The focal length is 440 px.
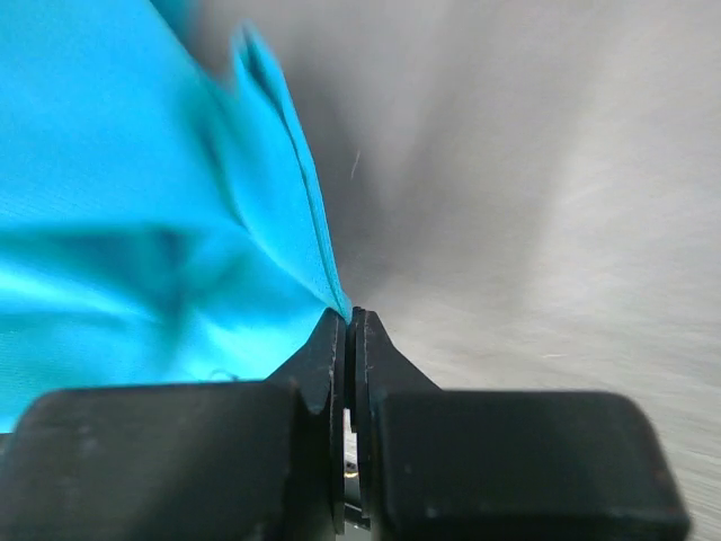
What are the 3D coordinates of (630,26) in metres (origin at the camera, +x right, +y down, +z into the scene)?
(0.112, -0.102, 0.183)

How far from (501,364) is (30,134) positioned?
238 mm

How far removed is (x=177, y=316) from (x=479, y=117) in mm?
180

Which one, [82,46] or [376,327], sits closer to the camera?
[376,327]

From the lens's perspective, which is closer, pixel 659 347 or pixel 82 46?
pixel 82 46

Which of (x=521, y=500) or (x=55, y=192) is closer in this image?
(x=521, y=500)

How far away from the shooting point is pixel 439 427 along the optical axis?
0.035 meters

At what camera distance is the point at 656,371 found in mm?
212

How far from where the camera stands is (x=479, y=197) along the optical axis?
0.695ft

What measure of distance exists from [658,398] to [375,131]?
191 mm

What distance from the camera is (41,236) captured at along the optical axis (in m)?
0.197

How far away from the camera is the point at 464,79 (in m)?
0.201

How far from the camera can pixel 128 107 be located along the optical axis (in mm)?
185

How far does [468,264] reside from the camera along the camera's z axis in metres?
0.220

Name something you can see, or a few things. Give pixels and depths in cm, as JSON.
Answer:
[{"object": "table", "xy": [541, 169], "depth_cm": 20.3}]

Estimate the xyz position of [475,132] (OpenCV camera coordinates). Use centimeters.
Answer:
(5.3, -6.4, 20.6)

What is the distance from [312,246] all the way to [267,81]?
0.081m

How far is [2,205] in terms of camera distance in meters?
0.184
